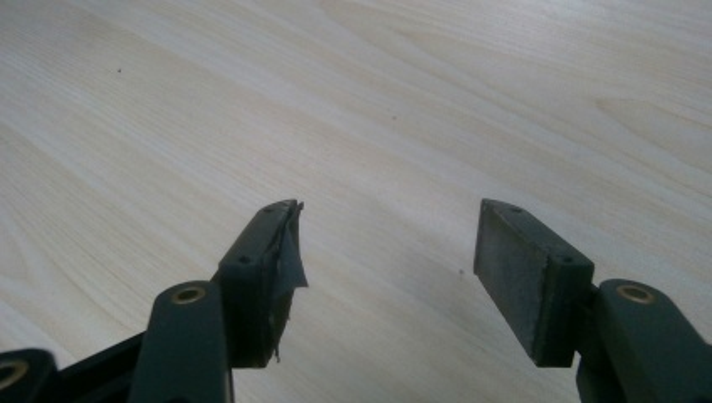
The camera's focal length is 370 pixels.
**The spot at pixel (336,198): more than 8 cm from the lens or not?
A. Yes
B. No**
A

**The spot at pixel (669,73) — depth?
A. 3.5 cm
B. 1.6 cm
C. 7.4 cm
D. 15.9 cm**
D

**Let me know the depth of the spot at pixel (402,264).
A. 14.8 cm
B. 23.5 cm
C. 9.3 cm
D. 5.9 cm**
A

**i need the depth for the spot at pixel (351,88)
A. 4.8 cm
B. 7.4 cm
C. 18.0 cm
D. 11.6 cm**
C

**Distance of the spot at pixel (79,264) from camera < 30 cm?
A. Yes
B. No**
A

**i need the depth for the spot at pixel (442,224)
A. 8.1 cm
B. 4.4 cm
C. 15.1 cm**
C

